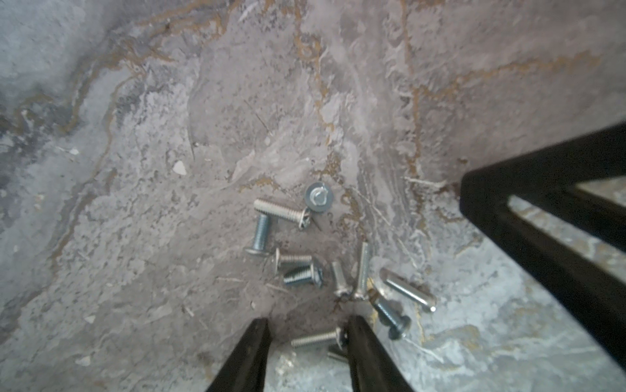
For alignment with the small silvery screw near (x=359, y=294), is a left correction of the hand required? no
